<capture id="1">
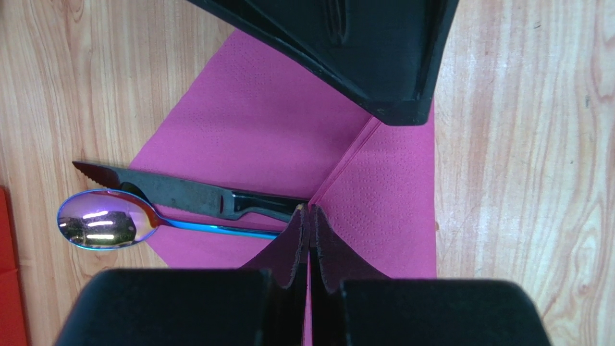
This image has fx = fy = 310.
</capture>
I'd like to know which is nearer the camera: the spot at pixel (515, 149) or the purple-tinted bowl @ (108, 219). spot at pixel (515, 149)
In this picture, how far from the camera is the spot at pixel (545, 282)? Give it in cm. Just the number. 15.6
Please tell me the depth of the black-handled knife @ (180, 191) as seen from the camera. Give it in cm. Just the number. 18.9
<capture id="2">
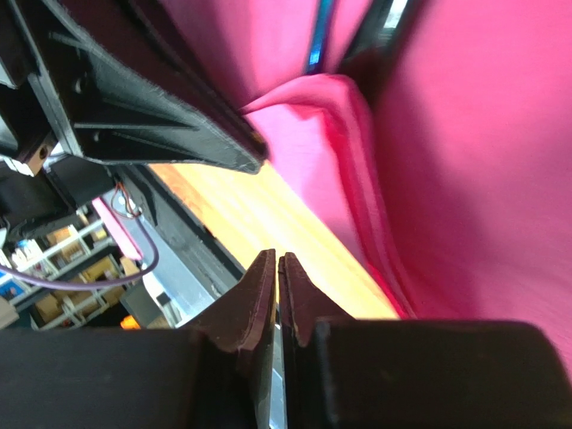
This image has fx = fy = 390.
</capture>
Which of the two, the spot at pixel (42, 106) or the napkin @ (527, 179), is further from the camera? spot at pixel (42, 106)
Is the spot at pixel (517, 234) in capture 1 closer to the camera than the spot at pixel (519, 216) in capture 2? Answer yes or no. No.
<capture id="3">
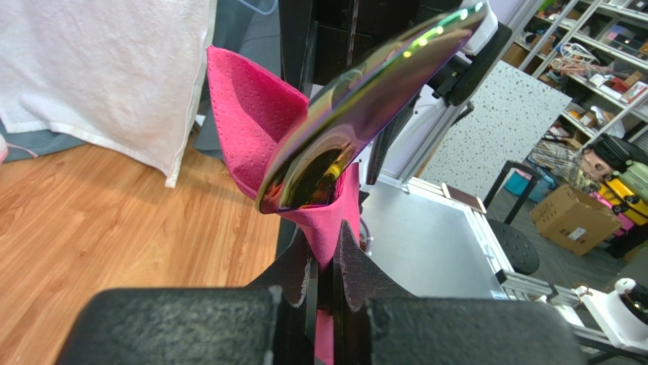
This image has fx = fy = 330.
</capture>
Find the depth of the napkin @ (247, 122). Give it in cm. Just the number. 10.0
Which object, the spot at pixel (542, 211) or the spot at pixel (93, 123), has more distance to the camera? spot at pixel (542, 211)
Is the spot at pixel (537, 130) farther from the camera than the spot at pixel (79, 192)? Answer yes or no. Yes.
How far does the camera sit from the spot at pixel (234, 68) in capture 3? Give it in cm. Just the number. 9.7
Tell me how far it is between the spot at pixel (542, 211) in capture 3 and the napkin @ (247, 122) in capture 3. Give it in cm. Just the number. 374.0
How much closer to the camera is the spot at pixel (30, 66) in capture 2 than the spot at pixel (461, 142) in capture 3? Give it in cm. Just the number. 234.2
